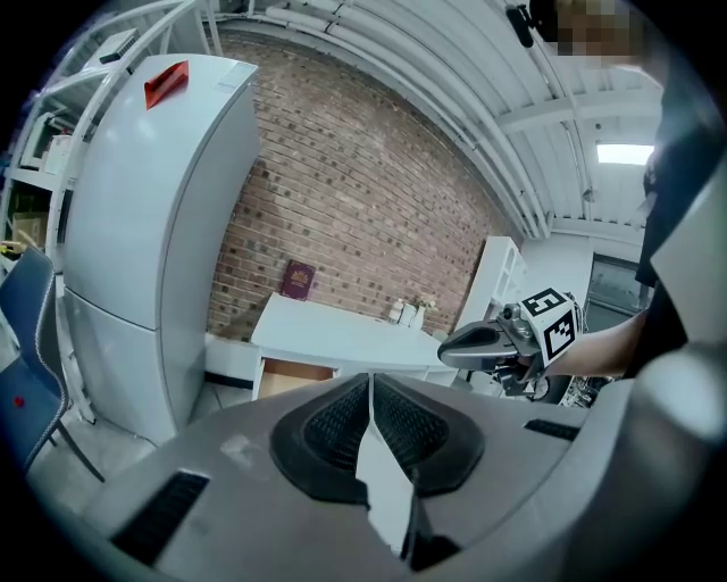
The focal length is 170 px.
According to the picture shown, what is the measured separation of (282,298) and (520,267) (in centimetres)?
257.6

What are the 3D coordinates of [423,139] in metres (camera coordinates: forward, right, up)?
(1.130, 0.470, 1.290)

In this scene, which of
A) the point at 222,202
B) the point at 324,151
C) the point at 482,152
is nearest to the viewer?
the point at 222,202

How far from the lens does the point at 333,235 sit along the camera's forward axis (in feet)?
3.473

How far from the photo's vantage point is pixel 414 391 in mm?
75

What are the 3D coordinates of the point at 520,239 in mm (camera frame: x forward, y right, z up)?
(2257, 2575, 888)

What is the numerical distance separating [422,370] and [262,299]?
40.29 inches

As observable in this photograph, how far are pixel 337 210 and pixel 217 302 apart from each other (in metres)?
0.942

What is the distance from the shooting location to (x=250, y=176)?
0.761 m

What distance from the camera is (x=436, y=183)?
1.291 m

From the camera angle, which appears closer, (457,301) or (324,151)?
(324,151)

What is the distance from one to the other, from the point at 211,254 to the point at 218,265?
185mm

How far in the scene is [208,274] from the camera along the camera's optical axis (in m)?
0.681

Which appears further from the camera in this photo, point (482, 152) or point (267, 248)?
point (482, 152)

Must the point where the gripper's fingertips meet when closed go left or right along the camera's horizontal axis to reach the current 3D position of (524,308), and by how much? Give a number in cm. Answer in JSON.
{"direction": "right", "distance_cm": 21.4}

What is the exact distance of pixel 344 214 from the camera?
3.450 feet

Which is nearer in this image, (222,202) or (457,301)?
(222,202)

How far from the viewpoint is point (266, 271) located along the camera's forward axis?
0.938 m

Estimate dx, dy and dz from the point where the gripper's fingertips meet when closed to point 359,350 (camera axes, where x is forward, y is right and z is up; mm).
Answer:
(592, -40, -194)

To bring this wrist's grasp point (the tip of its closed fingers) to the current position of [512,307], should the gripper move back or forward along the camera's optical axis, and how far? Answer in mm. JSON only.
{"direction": "forward", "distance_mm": 100}

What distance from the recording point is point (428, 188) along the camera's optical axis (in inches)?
49.97

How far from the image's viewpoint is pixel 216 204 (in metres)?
0.524

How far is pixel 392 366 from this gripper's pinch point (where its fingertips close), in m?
0.664

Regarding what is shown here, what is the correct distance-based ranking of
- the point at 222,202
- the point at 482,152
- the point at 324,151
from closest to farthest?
the point at 222,202
the point at 324,151
the point at 482,152

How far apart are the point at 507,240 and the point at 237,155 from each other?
2.215 meters

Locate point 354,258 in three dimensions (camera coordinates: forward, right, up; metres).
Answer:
(1.158, -0.084, 0.229)

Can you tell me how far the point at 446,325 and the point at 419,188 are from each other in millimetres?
1404
